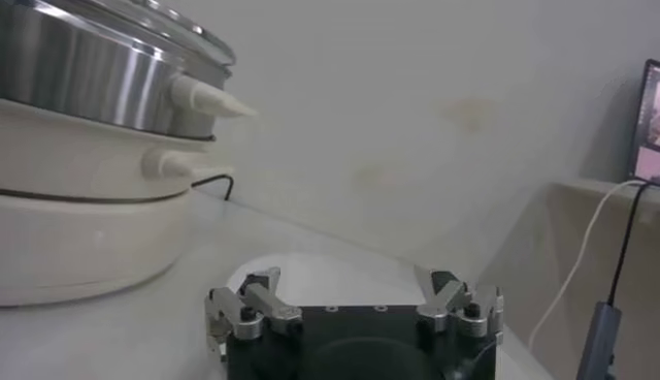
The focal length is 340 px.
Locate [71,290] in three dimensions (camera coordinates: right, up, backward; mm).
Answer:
(-201, -74, -259)

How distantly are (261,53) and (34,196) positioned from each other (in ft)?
1.685

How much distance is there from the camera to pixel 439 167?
680mm

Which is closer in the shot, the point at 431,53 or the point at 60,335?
the point at 60,335

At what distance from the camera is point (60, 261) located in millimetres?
245

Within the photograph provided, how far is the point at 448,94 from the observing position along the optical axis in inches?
26.07

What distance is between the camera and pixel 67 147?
22.3cm

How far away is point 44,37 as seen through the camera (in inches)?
8.04

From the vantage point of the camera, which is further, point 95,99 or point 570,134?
point 570,134

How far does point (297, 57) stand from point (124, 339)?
1.817ft

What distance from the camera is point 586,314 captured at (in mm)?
690

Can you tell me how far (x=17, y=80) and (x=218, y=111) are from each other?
0.121m

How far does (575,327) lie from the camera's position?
695mm

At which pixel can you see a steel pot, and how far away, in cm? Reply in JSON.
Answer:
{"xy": [94, 72], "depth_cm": 22.2}

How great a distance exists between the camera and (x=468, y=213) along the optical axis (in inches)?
27.17

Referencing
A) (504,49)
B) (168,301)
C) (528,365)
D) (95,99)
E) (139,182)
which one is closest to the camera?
(95,99)

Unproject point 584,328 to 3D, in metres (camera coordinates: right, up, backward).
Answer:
(0.518, -0.278, -0.700)

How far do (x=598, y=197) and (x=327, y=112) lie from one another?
0.493 meters
